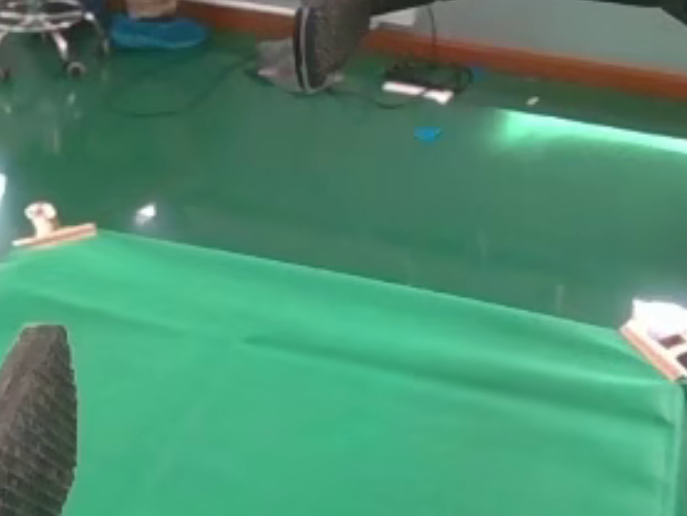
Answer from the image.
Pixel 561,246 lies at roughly 96.2 inches from the camera.
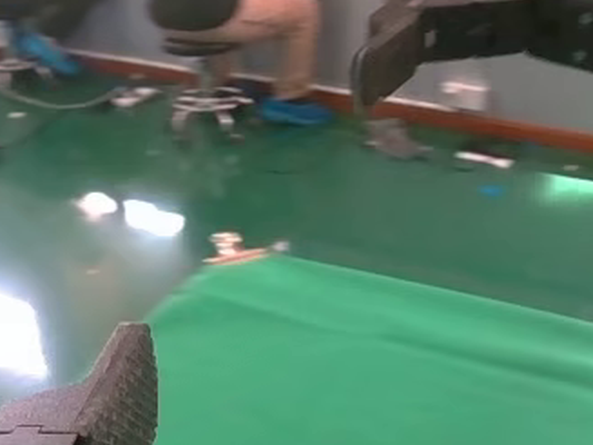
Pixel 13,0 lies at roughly 157.5 inches from the camera.
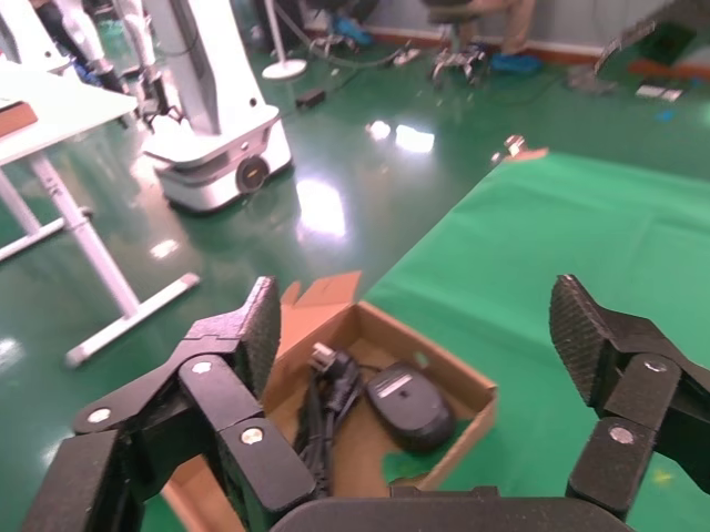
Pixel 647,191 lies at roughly 25.6 inches from the camera.
